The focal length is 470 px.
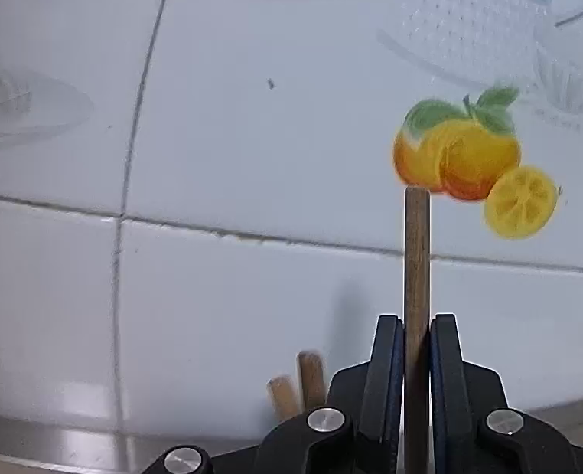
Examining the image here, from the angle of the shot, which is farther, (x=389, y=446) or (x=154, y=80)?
(x=154, y=80)

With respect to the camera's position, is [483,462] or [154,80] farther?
[154,80]

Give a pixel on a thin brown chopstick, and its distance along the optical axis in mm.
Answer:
[417,269], 133 mm

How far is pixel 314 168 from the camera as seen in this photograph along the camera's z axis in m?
0.178

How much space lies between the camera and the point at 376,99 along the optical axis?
6.76 inches

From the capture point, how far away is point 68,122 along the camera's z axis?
0.496 ft

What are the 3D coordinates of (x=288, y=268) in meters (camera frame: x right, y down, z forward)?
(-0.001, 0.013, 0.194)

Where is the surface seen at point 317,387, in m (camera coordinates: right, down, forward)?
(0.006, 0.043, 0.132)

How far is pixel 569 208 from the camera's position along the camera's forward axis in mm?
216

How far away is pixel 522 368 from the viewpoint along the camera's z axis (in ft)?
0.851

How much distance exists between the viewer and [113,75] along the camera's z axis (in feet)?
0.487

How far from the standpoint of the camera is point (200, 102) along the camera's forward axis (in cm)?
15.9

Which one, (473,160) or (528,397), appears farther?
(528,397)

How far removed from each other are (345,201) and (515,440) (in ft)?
0.421

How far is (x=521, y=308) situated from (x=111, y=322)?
208 mm

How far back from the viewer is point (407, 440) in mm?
116

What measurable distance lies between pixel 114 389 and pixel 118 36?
0.146 metres

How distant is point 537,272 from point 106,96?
22.2cm
